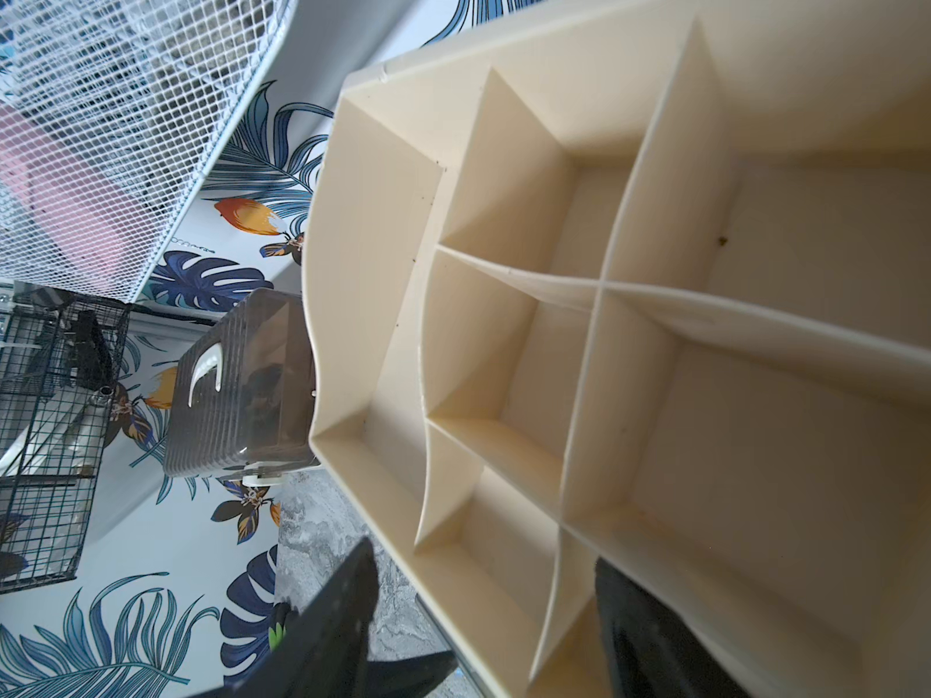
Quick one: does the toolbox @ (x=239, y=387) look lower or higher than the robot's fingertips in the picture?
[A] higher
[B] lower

A

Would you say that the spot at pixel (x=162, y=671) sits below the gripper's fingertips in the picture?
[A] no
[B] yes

B

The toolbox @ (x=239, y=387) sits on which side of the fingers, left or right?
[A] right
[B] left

B

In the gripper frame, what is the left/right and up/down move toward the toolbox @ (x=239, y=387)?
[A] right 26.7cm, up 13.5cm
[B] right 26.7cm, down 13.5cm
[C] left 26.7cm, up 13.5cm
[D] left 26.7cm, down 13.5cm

D

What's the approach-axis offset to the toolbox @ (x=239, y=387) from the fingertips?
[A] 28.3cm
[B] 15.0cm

A

